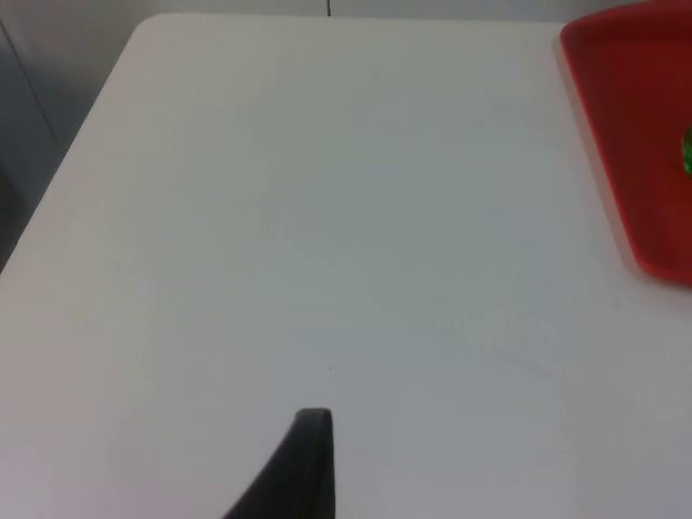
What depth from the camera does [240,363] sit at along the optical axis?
45.0 centimetres

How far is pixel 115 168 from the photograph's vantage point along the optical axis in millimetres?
585

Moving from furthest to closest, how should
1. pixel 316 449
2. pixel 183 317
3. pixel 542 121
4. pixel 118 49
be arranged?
pixel 118 49 > pixel 542 121 > pixel 183 317 > pixel 316 449

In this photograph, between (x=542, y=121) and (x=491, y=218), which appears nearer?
(x=491, y=218)

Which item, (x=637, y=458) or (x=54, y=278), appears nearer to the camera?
(x=637, y=458)

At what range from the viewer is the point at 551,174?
0.568 meters

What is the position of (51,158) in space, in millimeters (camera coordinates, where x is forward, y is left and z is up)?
(935, 417, 158)

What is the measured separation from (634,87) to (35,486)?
0.608m

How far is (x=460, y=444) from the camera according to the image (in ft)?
1.346

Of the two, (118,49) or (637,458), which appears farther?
(118,49)

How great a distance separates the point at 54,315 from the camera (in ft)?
1.575

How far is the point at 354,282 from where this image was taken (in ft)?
1.623

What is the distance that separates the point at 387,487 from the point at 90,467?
18.0cm

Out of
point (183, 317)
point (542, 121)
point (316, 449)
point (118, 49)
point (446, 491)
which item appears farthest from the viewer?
point (118, 49)

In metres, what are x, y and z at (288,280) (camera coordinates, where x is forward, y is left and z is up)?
(0.497, 0.047, -0.007)

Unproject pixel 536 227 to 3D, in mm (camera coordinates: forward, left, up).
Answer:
(528, -148, 35)

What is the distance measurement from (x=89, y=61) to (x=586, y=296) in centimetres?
64.9

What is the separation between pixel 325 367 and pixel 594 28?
18.86 inches

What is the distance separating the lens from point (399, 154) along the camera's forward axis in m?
0.591

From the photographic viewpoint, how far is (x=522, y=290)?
0.487 meters

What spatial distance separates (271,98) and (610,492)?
17.90 inches

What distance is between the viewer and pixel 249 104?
25.28 inches

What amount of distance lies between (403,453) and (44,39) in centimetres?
67.2
